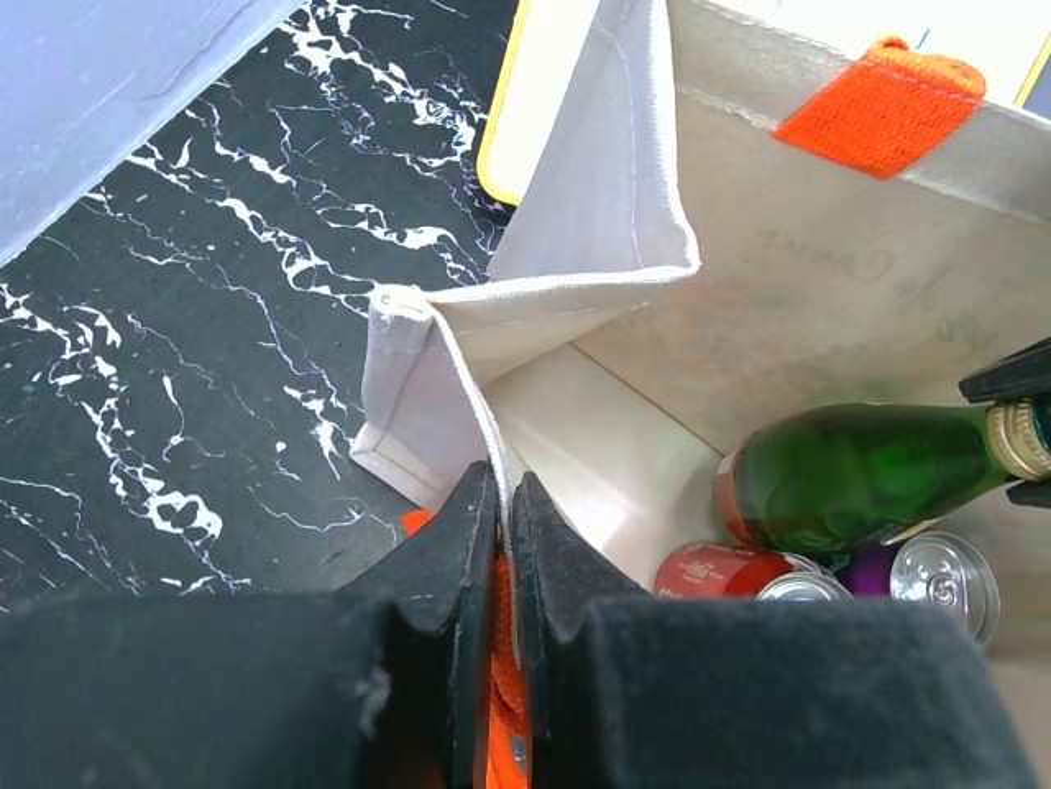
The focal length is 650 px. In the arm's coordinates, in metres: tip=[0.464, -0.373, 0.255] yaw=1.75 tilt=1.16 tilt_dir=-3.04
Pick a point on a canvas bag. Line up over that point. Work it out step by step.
Canvas bag: at (611, 362)
Spot straight below the gripper: (444, 542)
Error right in the picture ≈ 0.094 m
Error up in the picture ≈ 0.105 m
Picture right, in the arm's axes = (cos(yaw), sin(yaw)) = (cos(1.75), sin(1.75)) = (-0.178, 0.984)
Picture up, in the arm's axes = (-sin(yaw), cos(yaw)) = (-0.984, -0.178)
Move = error right × picture right + error up × picture up = 0.094 × (-0.178, 0.984) + 0.105 × (-0.984, -0.178) = (-0.120, 0.074) m
New position = tip + move = (0.464, -0.373) + (-0.120, 0.074) = (0.344, -0.299) m
Length of the move = √((-0.120)² + 0.074²) = 0.141 m
Lined up already (within 0.02 m)? 0.141 ≥ 0.02, so no
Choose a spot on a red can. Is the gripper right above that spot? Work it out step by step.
Red can: at (698, 567)
Spot straight below the gripper: (444, 542)
Error right in the picture ≈ 0.124 m
Error up in the picture ≈ -0.015 m
Picture right, in the arm's axes = (cos(yaw), sin(yaw)) = (cos(1.75), sin(1.75)) = (-0.178, 0.984)
Picture up, in the arm's axes = (-sin(yaw), cos(yaw)) = (-0.984, -0.178)
Move = error right × picture right + error up × picture up = 0.124 × (-0.178, 0.984) + (-0.015) × (-0.984, -0.178) = (-0.007, 0.125) m
New position = tip + move = (0.464, -0.373) + (-0.007, 0.125) = (0.457, -0.248) m
Length of the move = √((-0.007)² + 0.125²) = 0.125 m
Lined up (within 0.02 m)? 0.125 ≥ 0.02, so no
